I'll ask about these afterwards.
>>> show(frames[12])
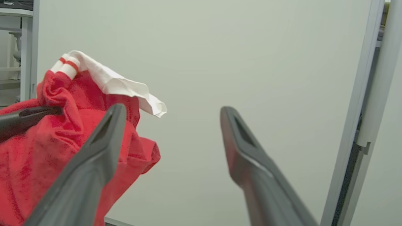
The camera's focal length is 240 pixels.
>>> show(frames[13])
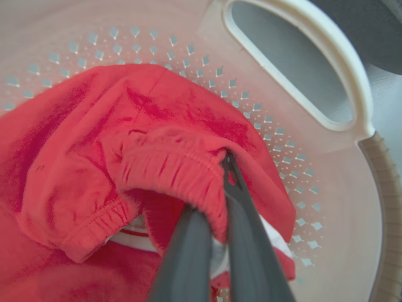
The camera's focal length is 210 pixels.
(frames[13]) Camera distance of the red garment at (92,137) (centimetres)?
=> about 15.8 cm
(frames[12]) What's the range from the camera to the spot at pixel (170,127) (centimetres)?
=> about 72.7 cm
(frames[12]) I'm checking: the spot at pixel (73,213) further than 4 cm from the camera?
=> yes
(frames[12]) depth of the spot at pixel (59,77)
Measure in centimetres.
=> about 16.2 cm
